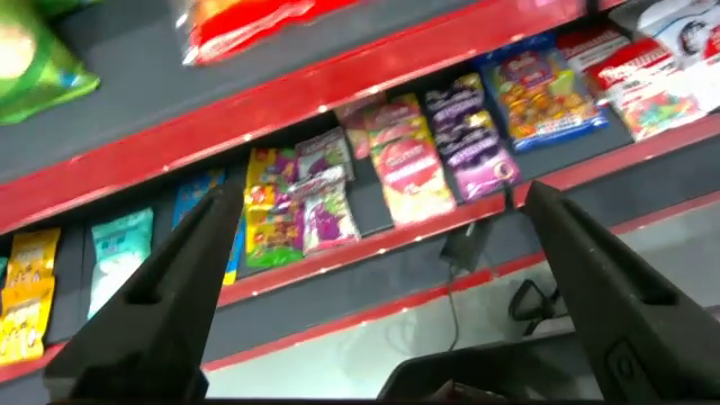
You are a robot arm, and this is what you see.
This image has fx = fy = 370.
- how wide the candy bags is (cm)?
- Width-wise, the candy bags comes in at 11.5 cm.
